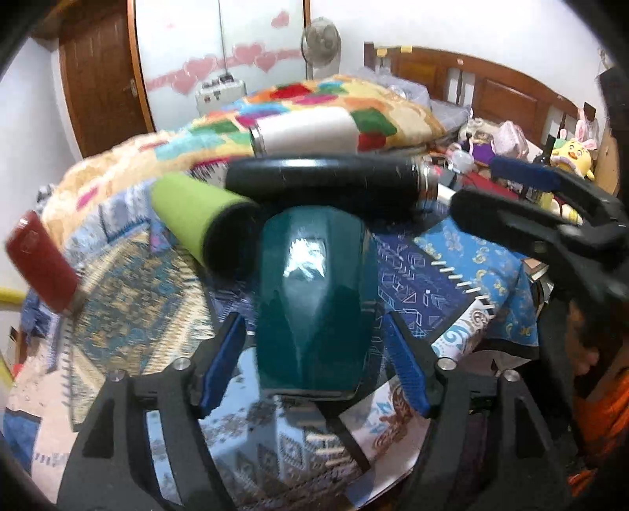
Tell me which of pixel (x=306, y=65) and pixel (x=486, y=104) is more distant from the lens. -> Pixel (x=306, y=65)
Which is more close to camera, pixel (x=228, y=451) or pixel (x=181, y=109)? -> Pixel (x=228, y=451)
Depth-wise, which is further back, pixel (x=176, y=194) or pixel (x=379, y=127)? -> Pixel (x=379, y=127)
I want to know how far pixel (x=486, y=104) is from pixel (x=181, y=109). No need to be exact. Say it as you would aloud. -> Two thousand one hundred thirty-four millimetres
